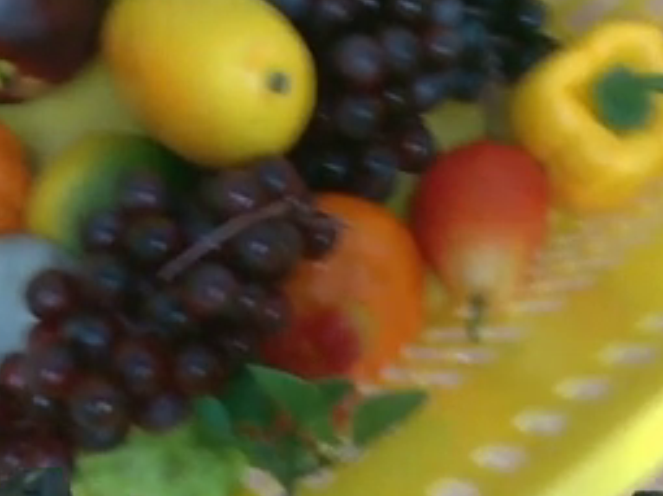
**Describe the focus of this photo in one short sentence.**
The photo is soft and slightly blurry overall.

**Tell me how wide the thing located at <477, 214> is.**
2.2 in.

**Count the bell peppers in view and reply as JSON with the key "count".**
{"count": 1}

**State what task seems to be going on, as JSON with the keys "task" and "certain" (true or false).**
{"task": "possibly viewing or picking produce items from a basket, though no action is visible", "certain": false}

